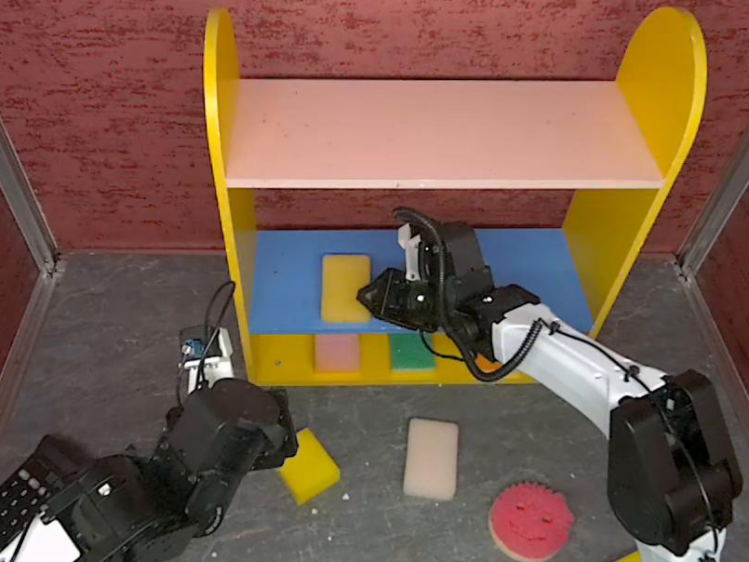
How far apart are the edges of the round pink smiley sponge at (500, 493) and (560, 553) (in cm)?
10.2
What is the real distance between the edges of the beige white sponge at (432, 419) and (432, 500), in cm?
11.8
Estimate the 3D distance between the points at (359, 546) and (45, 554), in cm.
51.6
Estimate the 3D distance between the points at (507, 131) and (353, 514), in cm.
53.7
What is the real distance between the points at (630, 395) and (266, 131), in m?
0.50
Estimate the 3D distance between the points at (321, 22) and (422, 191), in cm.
34.2
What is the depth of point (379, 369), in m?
1.06
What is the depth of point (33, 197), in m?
1.17
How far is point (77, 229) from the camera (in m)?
1.24
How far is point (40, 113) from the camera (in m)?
1.05
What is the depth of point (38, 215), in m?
1.20
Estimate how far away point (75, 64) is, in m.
0.99
